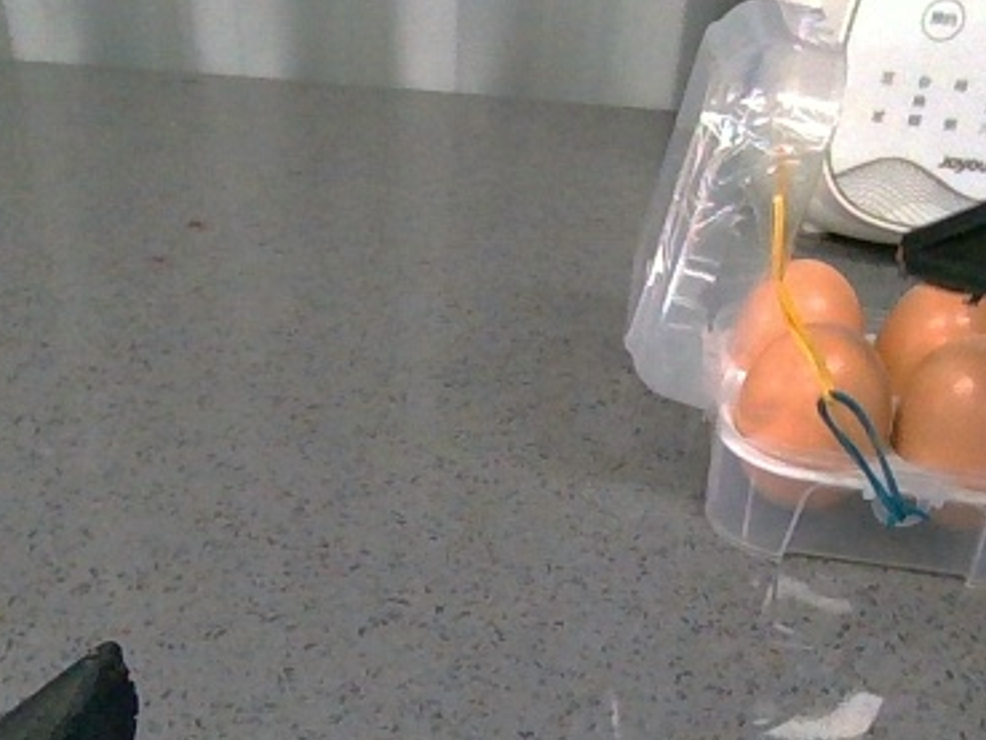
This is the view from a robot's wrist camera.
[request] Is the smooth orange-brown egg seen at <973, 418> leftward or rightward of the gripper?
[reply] right
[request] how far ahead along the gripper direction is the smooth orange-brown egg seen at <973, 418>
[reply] roughly 6.8 in
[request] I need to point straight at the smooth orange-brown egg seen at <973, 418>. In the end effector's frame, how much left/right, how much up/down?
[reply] right by 4.9 in and down by 2.4 in
